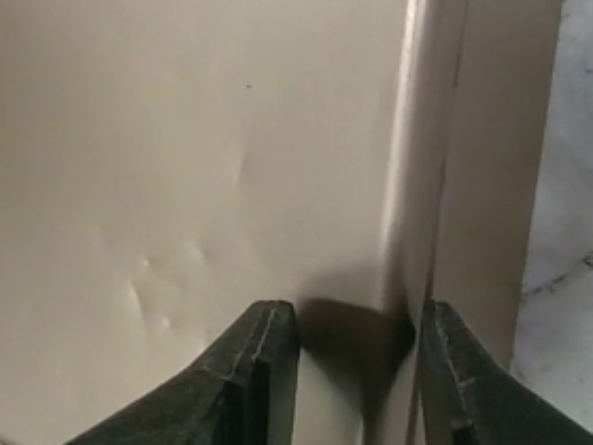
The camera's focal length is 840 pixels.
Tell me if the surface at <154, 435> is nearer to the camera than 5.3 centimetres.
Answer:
no
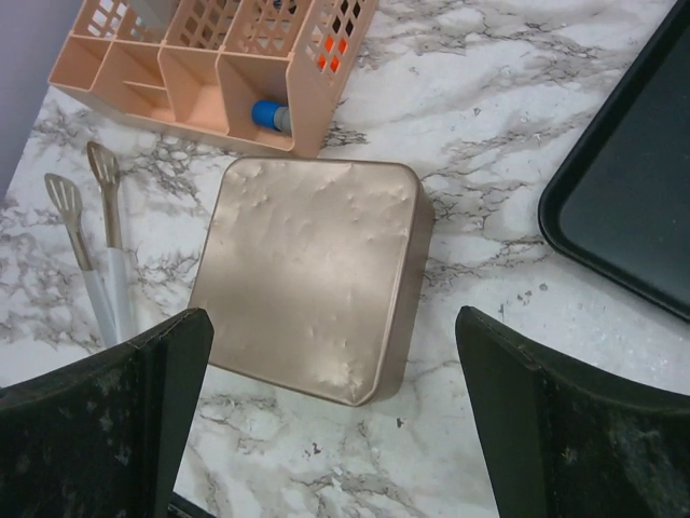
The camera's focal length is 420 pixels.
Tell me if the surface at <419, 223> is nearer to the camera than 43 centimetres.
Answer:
yes
